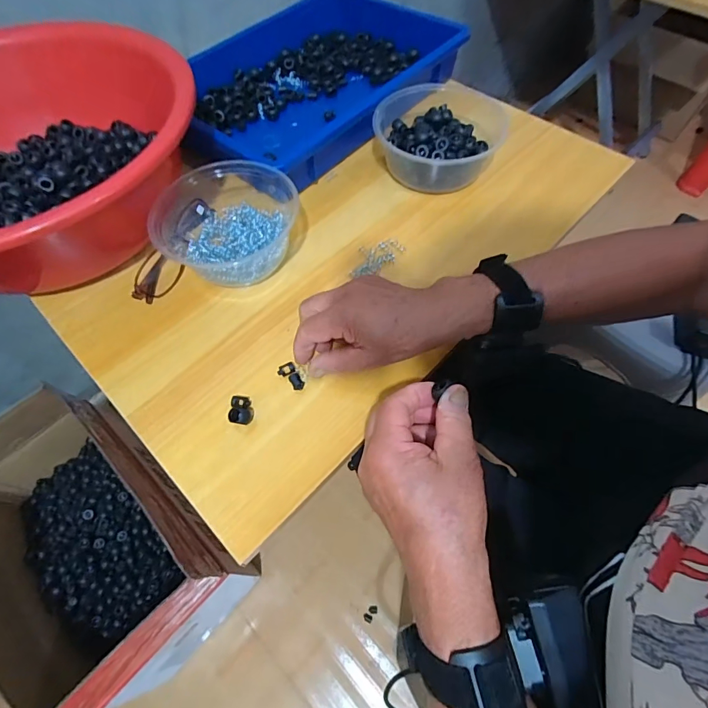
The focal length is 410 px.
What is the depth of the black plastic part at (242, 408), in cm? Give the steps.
Opposite edges: (240, 395), (240, 425)
Real size ~ 2.4 cm
Apparent size = 425 - 395 = 30 px
Distance = focal length * real size / apparent size = 410 * 2.4 / 30 = 32.8 cm
